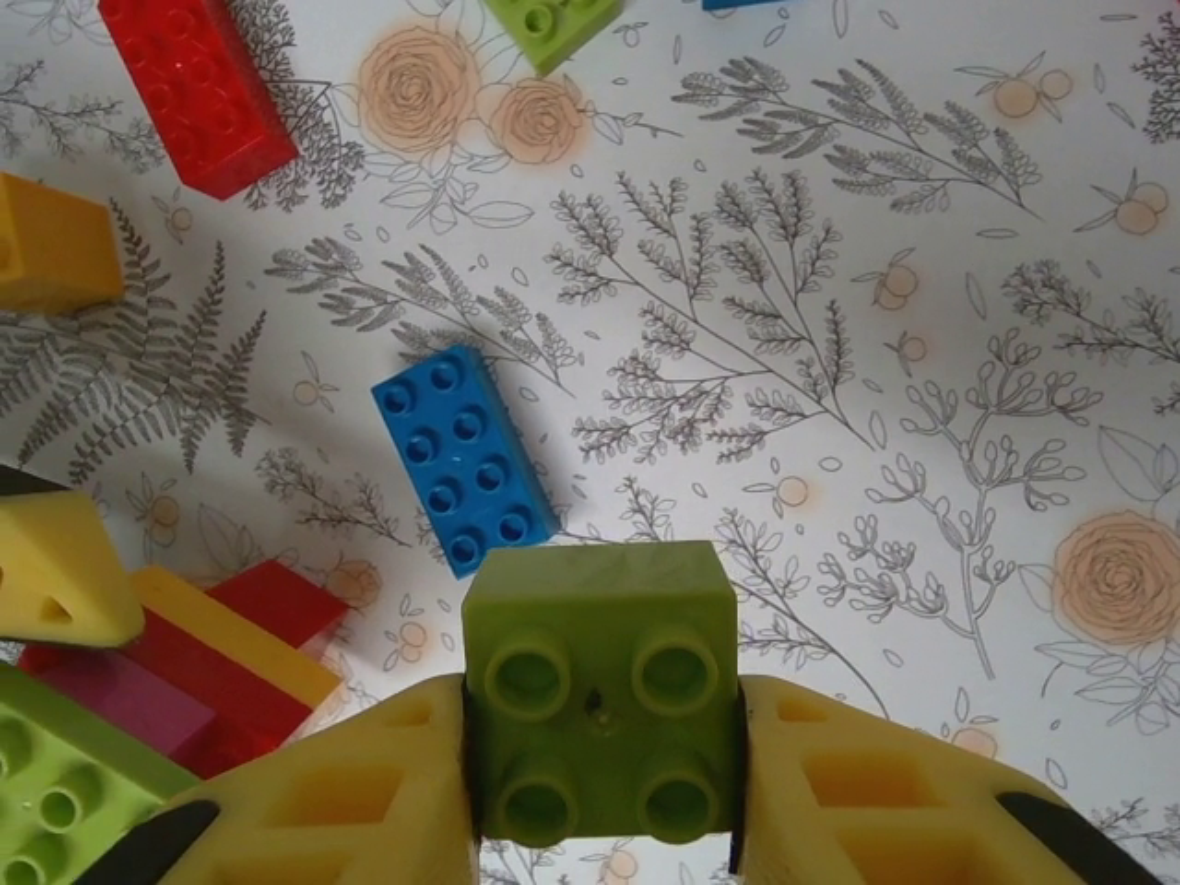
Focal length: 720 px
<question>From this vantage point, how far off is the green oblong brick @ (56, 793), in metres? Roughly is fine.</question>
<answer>Approximately 0.14 metres.</answer>
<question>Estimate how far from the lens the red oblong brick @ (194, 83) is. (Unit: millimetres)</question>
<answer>Approximately 214 millimetres.</answer>
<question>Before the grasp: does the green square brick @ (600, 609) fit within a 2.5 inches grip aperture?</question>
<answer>Yes.</answer>
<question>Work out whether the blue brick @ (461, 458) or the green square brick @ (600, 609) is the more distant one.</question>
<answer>The blue brick.</answer>
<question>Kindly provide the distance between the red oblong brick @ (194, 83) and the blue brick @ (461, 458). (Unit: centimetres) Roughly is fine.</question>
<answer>Approximately 14 centimetres.</answer>
